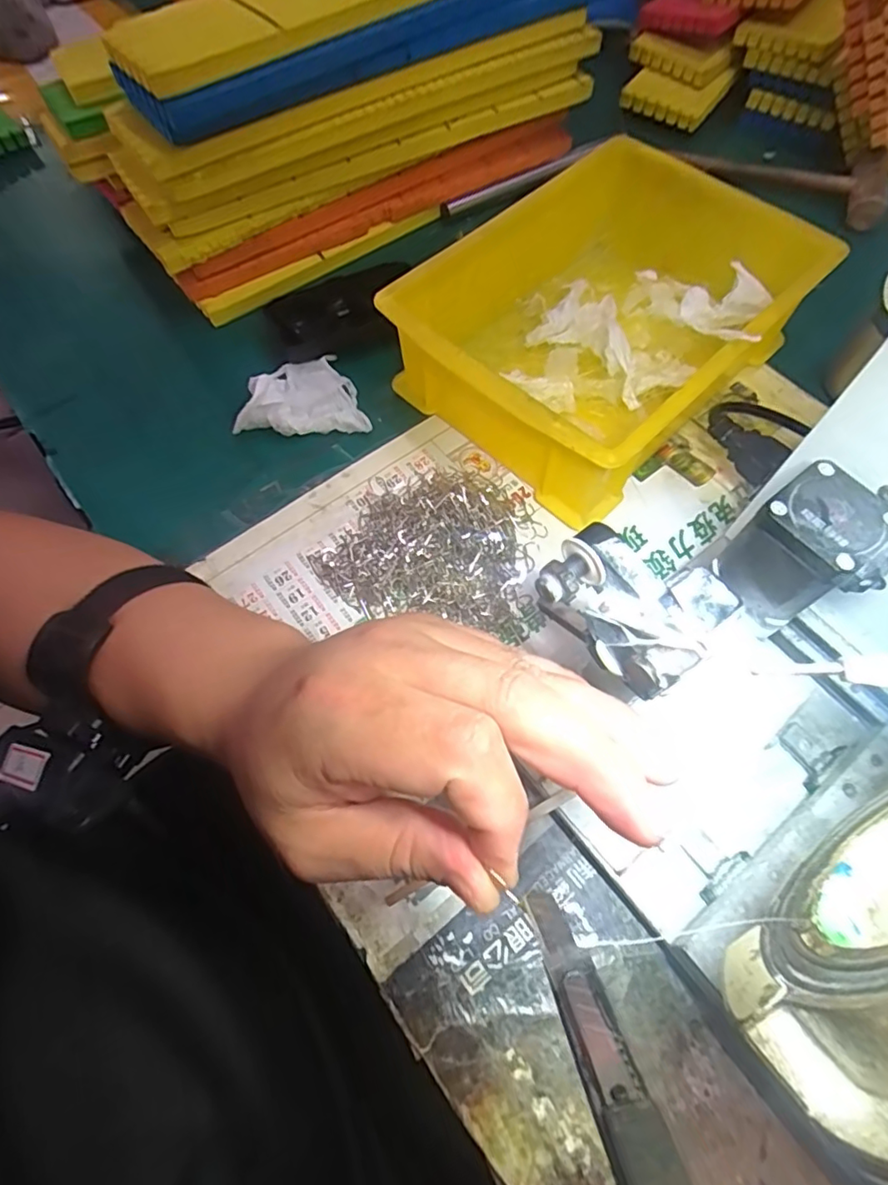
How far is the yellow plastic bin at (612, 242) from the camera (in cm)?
37.7
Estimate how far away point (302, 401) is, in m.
0.365
